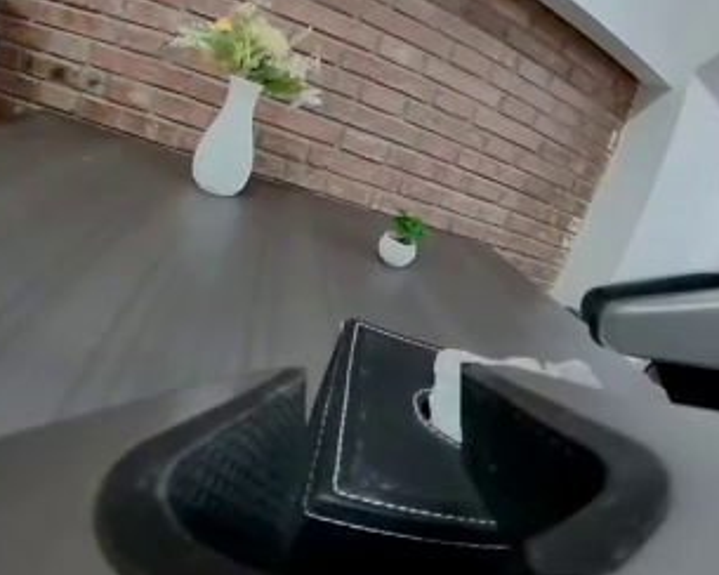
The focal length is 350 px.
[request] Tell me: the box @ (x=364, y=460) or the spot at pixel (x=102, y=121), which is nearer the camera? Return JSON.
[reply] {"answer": "box @ (x=364, y=460)"}
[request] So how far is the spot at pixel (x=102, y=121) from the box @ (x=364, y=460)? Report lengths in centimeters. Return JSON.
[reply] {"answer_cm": 88.2}
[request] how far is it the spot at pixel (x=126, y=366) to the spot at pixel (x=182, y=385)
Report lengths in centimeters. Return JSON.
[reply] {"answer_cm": 4.3}
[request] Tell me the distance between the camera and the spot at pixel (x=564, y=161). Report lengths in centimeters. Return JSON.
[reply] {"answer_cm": 92.3}
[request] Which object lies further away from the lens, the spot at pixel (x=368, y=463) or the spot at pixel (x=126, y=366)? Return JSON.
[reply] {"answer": "spot at pixel (x=126, y=366)"}
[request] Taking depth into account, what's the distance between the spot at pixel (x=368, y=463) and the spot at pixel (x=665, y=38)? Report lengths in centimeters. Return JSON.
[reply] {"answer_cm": 125.0}
